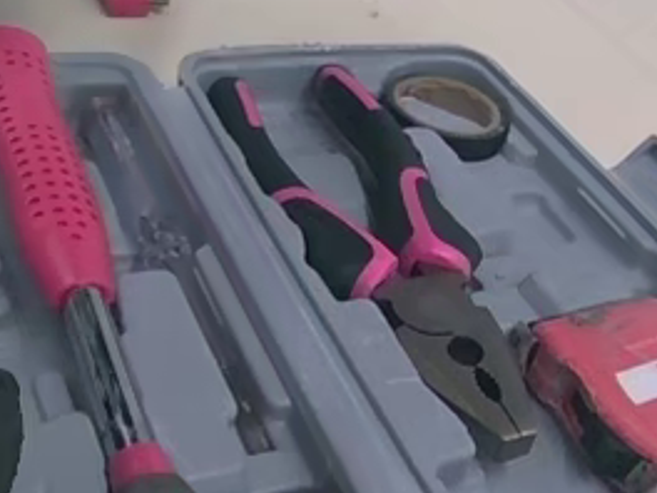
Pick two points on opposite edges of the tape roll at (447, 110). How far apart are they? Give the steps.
True span ≈ 4.1 cm
Endpoints: (394, 84), (503, 138)
Apparent span = √((503 − 394)² + (138 − 84)²) = 122 px
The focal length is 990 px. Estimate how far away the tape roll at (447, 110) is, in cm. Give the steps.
Distance = focal length × true span ÷ apparent span = 990 × 4.1 ÷ 122 = 33.3 cm
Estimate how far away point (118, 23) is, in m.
0.35
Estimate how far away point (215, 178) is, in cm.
26.5
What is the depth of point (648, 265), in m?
0.28
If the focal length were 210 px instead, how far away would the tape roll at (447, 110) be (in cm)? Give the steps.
Distance = focal length × true span ÷ apparent span = 210 × 4.1 ÷ 122 = 7.1 cm
